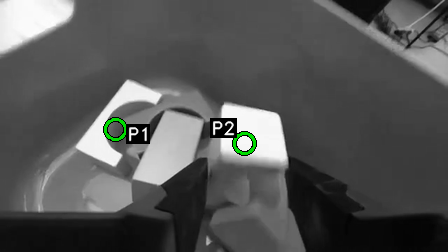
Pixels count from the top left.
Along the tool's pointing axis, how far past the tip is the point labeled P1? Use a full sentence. In the pointing direction, the distance still to close between the jaws and the point labeled P1 is 2.3 inches.
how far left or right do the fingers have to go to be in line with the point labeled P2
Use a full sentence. The sideways correction needed to align the end effector with the point labeled P2 is 0.1 inches to the left.
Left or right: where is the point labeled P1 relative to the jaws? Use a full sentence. For alignment with the point labeled P1, the direction of travel is left.
